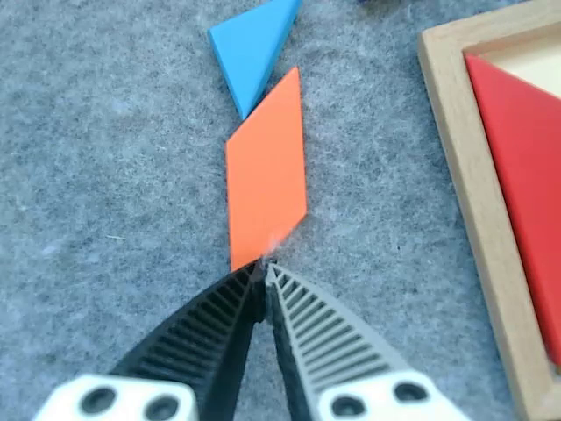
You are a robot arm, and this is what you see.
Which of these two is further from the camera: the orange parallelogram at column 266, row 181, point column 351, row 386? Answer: The orange parallelogram at column 266, row 181.
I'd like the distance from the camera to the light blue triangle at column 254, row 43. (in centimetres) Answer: Approx. 12.9 cm.
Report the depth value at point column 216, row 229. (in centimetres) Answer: Approx. 13.4 cm.
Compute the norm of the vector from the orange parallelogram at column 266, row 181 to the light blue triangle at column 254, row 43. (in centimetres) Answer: Approx. 4.5 cm.
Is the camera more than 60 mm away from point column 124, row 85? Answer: Yes.
